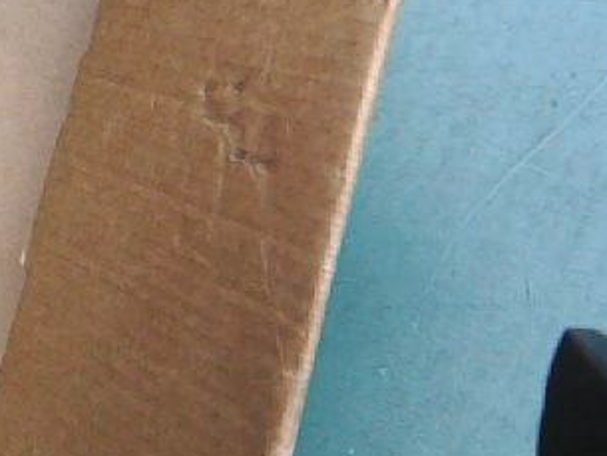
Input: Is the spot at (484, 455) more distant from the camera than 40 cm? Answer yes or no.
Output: No
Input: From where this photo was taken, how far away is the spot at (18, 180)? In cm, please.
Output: 28.4 cm
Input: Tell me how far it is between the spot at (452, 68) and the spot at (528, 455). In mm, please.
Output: 113 mm
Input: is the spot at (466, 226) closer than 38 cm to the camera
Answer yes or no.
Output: Yes
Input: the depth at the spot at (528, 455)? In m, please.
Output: 0.296 m
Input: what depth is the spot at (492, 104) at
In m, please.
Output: 0.290 m
